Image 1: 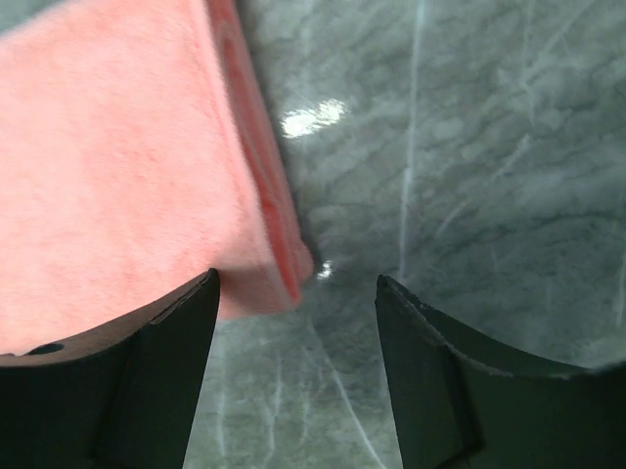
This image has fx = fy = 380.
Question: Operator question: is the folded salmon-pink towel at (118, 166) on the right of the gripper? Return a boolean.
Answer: false

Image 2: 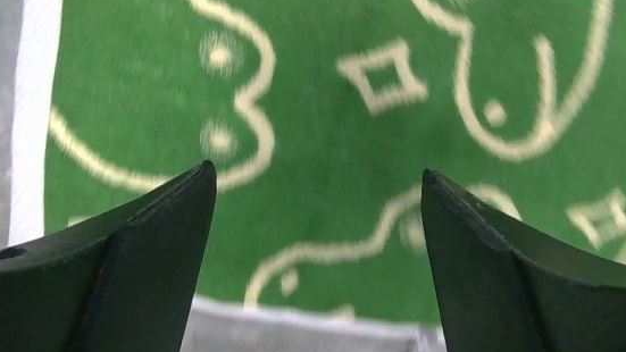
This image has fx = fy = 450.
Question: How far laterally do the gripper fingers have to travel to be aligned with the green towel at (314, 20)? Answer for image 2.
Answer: left: 0.006 m

